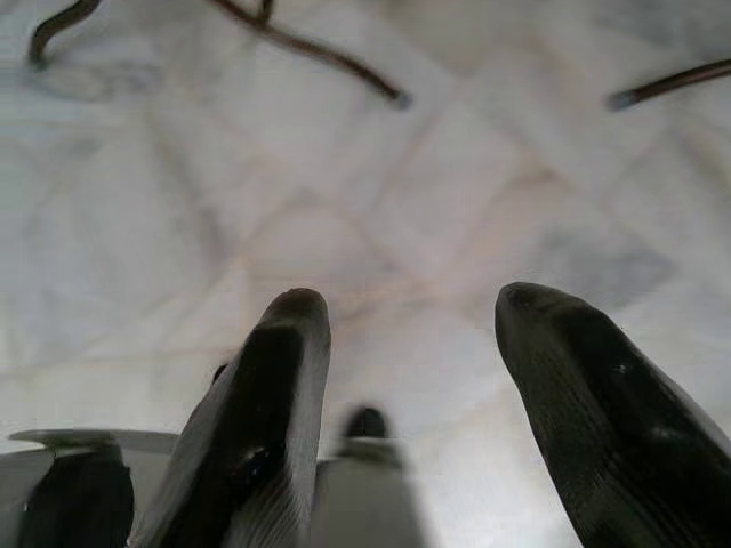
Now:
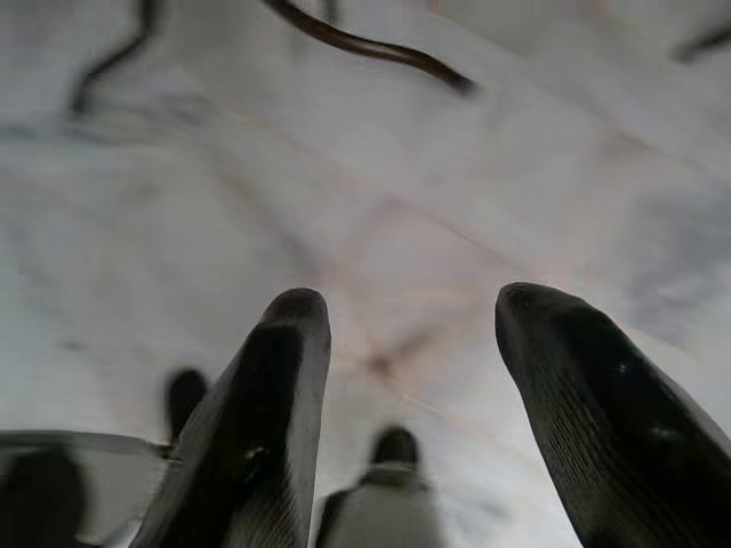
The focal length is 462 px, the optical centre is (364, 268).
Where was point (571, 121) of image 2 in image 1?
[495, 147]
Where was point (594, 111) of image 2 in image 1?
[519, 141]
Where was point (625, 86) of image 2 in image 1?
[553, 122]
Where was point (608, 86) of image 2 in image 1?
[537, 119]
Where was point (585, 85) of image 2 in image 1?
[516, 114]
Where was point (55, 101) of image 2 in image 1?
[16, 48]
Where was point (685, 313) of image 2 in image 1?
hidden
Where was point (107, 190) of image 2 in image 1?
[51, 141]
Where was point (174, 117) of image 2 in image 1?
[125, 82]
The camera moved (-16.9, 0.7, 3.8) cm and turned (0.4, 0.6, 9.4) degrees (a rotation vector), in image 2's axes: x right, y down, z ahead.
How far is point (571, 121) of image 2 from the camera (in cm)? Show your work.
Match in image 1: (495, 147)
Lens distortion: small
Corrected for the turn = (495, 147) rotated by (-0.4, -0.6, -9.4) degrees = (468, 131)
Parallax in x = 468 - 571 = -103 px
Pixels from centre = 468 - 364 = 104 px
Depth = (focal length * move right - pixels from centre * move ahead) / parallax = (462 * (-16.9) - 104 * 3.8) / (-103) = (-7807.8 - 395.2) / (-103) = -8203 / (-103) = 79.6 cm
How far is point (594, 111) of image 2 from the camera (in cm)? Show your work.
Match in image 1: (519, 141)
Lens distortion: small
Corrected for the turn = (519, 141) rotated by (-0.4, -0.6, -9.4) degrees = (491, 122)
Parallax in x = 491 - 594 = -103 px
Pixels from centre = 491 - 364 = 127 px
Depth = (focal length * move right - pixels from centre * move ahead) / parallax = (462 * (-16.9) - 127 * 3.8) / (-103) = (-7807.8 - 482.6) / (-103) = -8290.4 / (-103) = 80.5 cm
